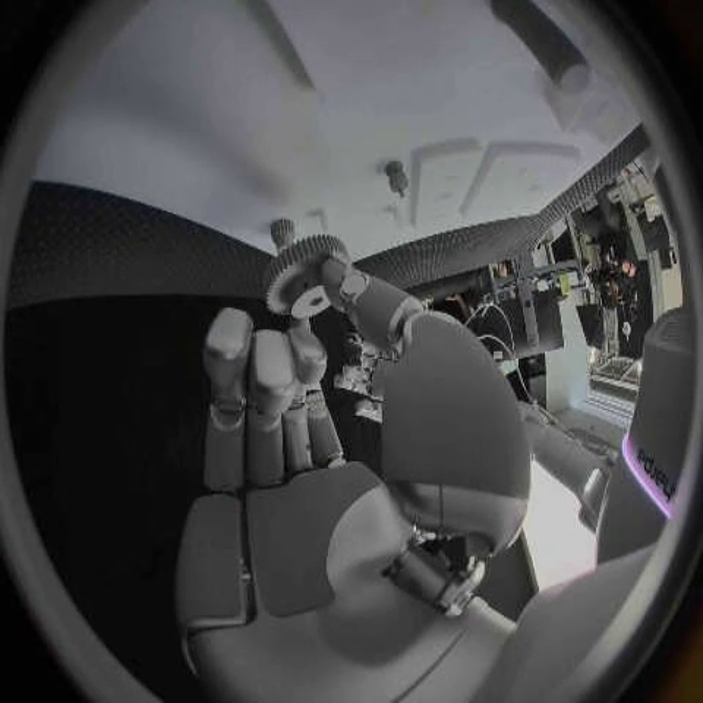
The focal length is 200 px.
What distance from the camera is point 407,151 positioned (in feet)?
0.353

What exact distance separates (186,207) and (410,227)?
23.7 centimetres

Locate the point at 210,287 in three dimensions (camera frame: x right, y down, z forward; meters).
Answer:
(-0.192, -0.072, 0.236)

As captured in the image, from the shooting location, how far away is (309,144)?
9.1 centimetres

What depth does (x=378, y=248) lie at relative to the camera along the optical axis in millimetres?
273

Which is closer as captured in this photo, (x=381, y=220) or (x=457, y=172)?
(x=457, y=172)

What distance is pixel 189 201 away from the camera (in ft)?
0.302

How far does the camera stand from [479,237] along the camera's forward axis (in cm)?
29.1

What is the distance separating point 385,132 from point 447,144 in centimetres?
4.9

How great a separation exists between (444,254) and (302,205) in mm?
328

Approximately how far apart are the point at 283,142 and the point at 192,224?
0.092 m

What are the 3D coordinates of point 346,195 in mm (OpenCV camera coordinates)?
(1, -106, 148)

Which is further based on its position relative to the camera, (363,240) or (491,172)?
(363,240)

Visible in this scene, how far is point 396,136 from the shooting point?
3.74 inches

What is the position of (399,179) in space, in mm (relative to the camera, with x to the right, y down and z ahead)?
(39, -100, 120)

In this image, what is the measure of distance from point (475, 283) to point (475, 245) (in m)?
1.194

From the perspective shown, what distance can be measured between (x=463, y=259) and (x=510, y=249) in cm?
13.4

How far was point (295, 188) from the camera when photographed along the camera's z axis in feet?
0.405

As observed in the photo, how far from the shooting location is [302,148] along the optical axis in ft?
0.305

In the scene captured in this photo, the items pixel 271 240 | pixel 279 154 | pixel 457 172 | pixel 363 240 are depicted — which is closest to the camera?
pixel 279 154

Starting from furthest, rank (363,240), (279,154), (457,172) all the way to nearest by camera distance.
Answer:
(363,240) → (457,172) → (279,154)

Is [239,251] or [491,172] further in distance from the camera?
[239,251]

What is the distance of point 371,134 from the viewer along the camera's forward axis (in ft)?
0.301
